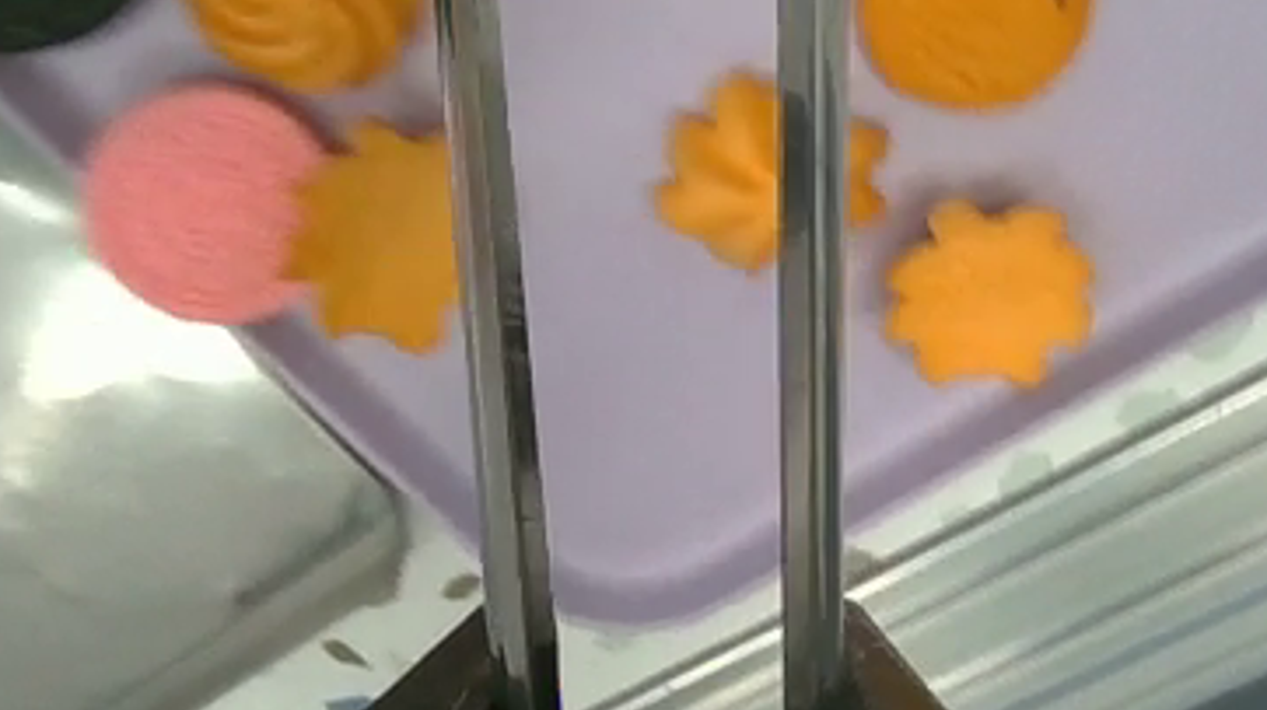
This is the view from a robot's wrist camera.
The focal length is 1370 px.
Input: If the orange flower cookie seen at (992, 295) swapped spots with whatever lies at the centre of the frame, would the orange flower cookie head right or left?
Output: left
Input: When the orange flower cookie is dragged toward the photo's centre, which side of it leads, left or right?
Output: left
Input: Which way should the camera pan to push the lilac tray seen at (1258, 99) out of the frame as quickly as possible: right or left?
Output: left
